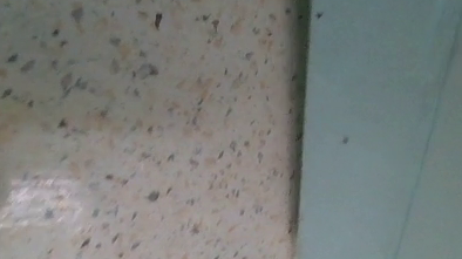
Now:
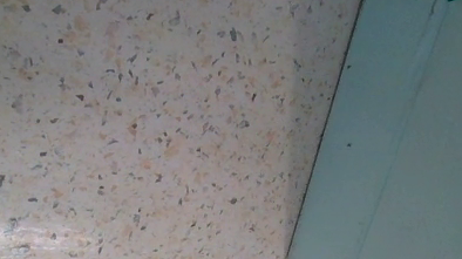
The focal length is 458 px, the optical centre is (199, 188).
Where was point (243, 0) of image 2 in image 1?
out of view
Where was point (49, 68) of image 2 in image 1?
out of view
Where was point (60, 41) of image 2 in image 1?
out of view
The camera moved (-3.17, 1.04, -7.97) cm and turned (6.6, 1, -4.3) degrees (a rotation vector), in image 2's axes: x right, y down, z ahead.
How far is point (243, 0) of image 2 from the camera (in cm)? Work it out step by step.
Match in image 1: out of view, so can't triangulate
Depth ≈ 16.7 cm
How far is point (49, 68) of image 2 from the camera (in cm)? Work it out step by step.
Match in image 1: out of view, so can't triangulate
Depth ≈ 13.5 cm
